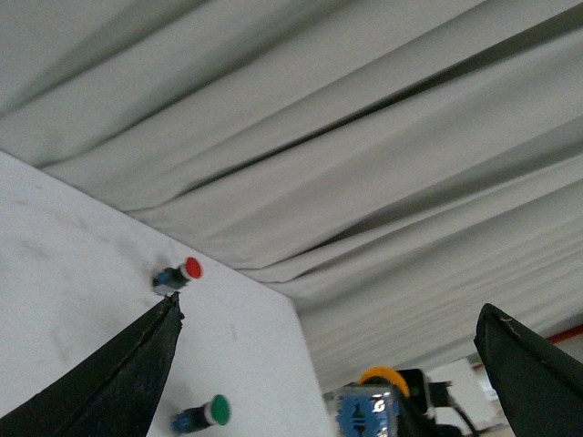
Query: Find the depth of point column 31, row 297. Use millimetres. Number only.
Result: 389
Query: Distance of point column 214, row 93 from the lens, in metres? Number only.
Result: 0.412
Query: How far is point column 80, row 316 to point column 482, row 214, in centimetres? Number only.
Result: 81.3
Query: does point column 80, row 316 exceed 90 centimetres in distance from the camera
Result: no
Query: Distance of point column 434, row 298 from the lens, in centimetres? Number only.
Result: 115.4
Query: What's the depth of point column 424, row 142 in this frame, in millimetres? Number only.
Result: 614
